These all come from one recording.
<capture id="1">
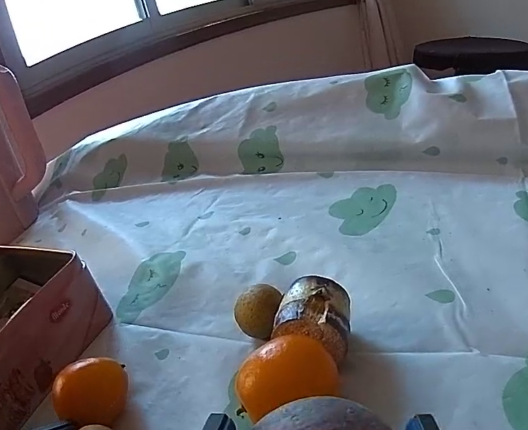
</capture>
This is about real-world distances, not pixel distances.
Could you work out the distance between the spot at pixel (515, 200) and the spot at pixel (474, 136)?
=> around 7.2 centimetres
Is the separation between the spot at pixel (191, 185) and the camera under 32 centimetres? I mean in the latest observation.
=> no
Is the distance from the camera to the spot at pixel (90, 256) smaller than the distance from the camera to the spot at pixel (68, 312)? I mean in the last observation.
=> no
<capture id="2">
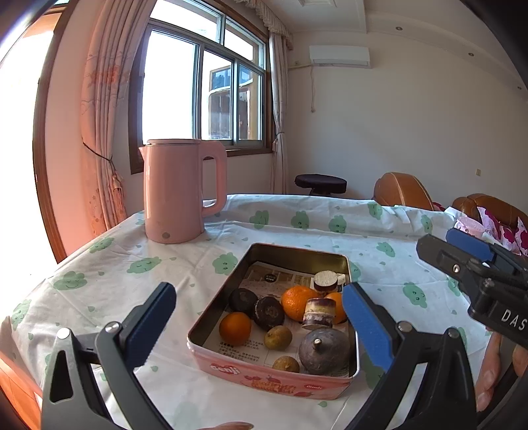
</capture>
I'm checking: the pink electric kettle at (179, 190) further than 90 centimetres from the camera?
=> no
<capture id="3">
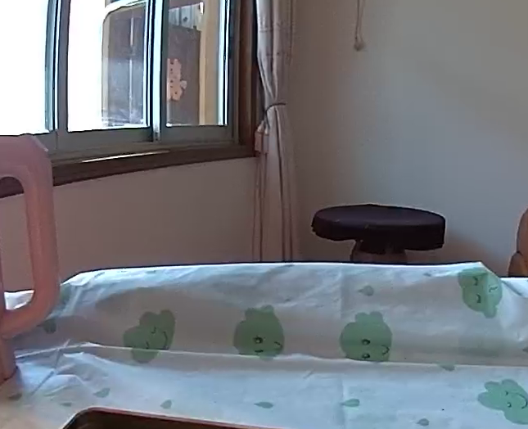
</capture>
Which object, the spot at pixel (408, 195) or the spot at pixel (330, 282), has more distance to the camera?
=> the spot at pixel (408, 195)
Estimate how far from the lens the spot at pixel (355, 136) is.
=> around 260.5 centimetres
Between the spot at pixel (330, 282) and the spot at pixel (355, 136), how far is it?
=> around 224.3 centimetres
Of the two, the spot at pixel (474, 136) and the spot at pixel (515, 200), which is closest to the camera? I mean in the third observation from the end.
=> the spot at pixel (515, 200)
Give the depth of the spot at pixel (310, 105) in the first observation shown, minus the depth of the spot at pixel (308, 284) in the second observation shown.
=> 9.4 centimetres
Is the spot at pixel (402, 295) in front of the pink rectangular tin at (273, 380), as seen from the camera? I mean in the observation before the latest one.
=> no
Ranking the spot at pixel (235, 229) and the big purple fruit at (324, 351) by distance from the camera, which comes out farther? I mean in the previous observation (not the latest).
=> the spot at pixel (235, 229)
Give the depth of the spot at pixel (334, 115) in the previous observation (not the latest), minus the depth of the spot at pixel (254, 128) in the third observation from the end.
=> 176.0 centimetres
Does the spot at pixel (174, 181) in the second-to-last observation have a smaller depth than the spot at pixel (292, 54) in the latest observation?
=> yes
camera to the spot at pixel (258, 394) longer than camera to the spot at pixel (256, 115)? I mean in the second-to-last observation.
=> no
